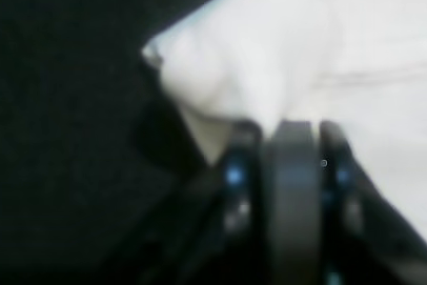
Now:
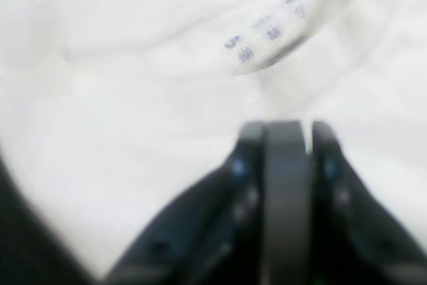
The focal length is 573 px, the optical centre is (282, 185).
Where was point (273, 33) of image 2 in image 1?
out of view
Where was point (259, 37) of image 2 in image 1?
out of view
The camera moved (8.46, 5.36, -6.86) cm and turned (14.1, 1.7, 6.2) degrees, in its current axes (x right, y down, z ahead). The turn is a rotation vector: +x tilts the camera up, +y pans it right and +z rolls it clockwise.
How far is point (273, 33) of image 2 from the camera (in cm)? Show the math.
Same point in image 1: out of view, so can't triangulate
Depth by eye ≈ 21.9 cm
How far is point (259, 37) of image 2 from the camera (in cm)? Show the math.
Same point in image 1: out of view, so can't triangulate
Depth by eye ≈ 21.8 cm
